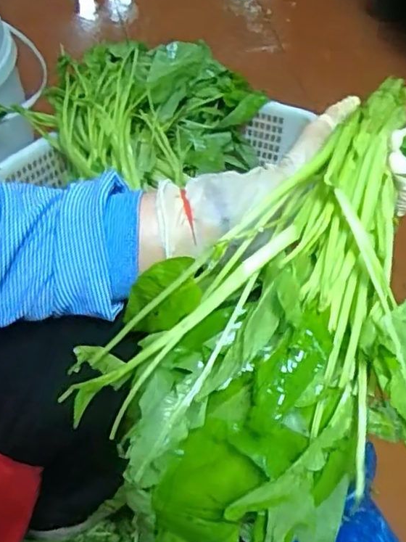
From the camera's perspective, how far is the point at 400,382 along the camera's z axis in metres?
0.281

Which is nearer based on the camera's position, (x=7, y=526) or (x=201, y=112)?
(x=7, y=526)

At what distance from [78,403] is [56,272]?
0.264ft

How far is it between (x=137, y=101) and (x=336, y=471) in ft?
1.871

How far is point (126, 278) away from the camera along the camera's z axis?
1.142 feet

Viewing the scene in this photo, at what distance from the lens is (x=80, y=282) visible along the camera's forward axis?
34.7cm

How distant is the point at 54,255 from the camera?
342 mm

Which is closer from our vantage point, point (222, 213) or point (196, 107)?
point (222, 213)

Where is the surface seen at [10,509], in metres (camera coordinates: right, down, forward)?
(-0.149, 0.185, 0.434)

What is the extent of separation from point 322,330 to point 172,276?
0.085m

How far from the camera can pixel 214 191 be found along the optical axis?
1.169 ft

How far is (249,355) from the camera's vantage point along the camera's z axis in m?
0.275

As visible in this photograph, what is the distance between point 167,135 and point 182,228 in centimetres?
41.2

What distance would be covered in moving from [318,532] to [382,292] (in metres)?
0.139

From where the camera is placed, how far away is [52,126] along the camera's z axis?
2.536 feet

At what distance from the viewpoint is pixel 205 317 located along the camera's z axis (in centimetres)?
31.0

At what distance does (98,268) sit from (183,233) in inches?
2.23

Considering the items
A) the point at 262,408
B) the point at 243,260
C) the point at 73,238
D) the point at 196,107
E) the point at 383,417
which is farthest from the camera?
the point at 196,107

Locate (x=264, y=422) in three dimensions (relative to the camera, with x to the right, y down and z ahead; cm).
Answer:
(3.0, 7.5, 27.4)

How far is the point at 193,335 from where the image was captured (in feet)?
1.026

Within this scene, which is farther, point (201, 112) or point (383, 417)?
point (201, 112)

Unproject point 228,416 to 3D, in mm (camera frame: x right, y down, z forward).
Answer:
(14, 76, 292)

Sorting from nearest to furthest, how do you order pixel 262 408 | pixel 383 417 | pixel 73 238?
pixel 262 408 < pixel 73 238 < pixel 383 417
